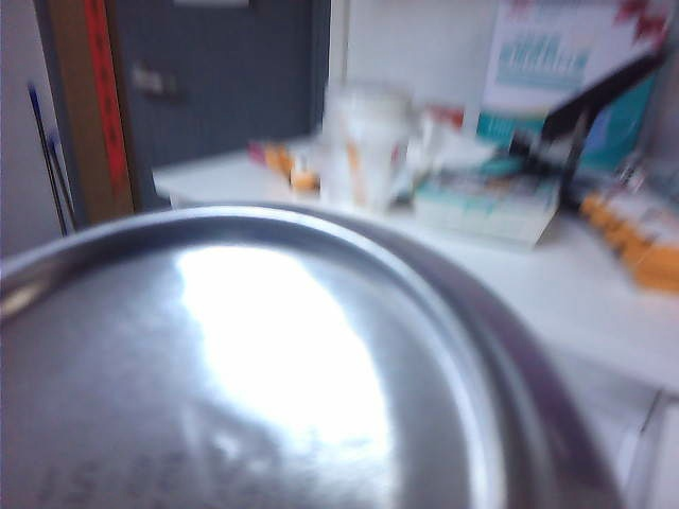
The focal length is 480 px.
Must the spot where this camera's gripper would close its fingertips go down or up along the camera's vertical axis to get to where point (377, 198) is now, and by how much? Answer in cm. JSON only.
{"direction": "up", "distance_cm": 9.4}

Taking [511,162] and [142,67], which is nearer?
[511,162]

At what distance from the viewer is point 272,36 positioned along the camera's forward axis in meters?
1.153

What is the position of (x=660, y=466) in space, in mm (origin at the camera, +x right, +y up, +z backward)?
(213, -144, -326)

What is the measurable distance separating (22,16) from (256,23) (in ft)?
4.310

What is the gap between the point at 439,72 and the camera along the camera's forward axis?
3.220 ft

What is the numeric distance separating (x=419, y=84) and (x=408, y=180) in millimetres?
597

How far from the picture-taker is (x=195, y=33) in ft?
4.048

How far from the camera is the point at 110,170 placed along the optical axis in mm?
1777

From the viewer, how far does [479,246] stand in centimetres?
45.8

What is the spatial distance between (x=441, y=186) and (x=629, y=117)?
373 mm

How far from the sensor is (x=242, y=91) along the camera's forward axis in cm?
124.1

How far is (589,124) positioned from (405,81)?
1.787ft

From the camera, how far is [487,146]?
0.721 metres

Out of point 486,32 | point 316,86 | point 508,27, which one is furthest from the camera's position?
point 316,86

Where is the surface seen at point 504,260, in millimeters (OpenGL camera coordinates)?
(143, -7, -435)

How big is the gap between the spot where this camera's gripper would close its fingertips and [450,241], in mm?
389

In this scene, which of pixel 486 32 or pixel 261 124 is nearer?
pixel 486 32

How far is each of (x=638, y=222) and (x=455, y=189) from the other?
15.8 centimetres

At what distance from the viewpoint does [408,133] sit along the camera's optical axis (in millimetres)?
481

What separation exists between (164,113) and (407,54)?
0.736 m

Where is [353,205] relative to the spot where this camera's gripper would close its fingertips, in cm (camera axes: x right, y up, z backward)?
(1.8, 8.8, -42.0)

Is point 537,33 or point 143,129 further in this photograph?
point 143,129

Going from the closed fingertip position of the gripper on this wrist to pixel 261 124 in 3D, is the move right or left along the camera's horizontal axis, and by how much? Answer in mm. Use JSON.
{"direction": "left", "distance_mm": 210}

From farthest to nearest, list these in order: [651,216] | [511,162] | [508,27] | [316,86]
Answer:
[316,86]
[508,27]
[511,162]
[651,216]

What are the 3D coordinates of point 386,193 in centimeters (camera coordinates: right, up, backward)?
(4.3, 6.2, -49.9)

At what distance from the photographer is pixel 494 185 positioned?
0.501 metres
